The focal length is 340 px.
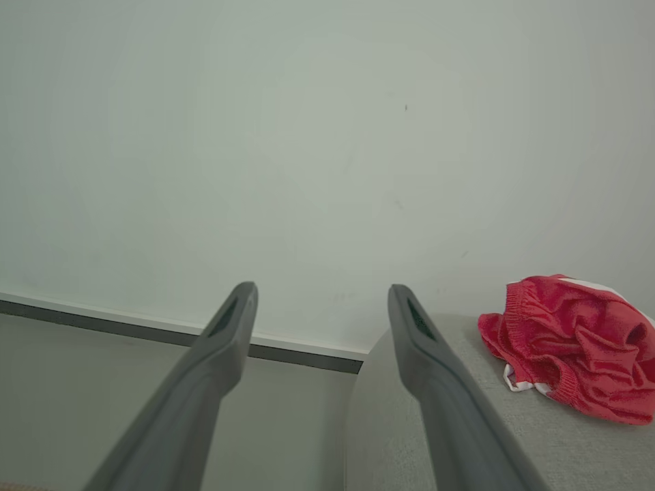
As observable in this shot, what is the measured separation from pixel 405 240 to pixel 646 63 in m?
0.484

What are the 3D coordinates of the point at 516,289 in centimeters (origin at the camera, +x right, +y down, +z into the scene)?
(20.5, 4.8, 35.8)

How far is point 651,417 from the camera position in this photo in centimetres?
26.5

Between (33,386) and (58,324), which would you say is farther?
(58,324)

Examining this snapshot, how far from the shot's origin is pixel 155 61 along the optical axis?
594 mm

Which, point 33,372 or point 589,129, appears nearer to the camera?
point 589,129

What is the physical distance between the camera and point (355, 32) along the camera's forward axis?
0.561 meters

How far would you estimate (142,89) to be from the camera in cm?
61.1

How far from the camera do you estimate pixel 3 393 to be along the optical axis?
60.4 centimetres

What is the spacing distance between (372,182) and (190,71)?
0.373 meters

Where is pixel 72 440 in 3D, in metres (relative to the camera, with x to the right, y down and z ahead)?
(-0.448, 0.340, 0.544)

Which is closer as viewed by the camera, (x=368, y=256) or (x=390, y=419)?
(x=390, y=419)

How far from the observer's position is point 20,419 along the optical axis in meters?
0.561

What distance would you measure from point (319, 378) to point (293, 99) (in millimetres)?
596

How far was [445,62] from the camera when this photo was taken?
56.4 centimetres

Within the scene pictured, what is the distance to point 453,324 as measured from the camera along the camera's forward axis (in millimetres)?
435

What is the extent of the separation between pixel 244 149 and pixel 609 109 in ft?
2.091

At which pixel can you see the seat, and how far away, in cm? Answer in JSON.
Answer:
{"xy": [574, 450], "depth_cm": 25.4}
